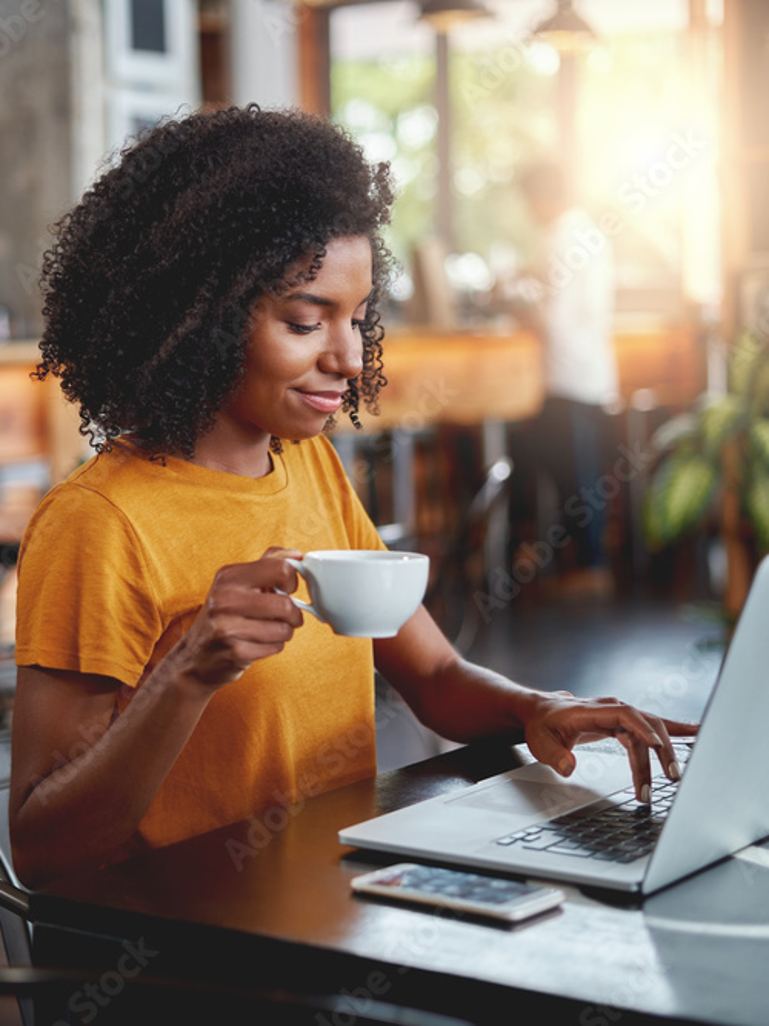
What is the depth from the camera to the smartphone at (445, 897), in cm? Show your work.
Edges: (356, 877), (553, 910)
True size across the view ~ 12.3 cm
Size in pixels = sqrt((553 - 356)**2 + (910 - 877)**2) = 200 px
Focal length ~ 1590 px
Depth = focal length * true size / size in pixels = 1590 * 12.3 / 200 = 97.8 cm
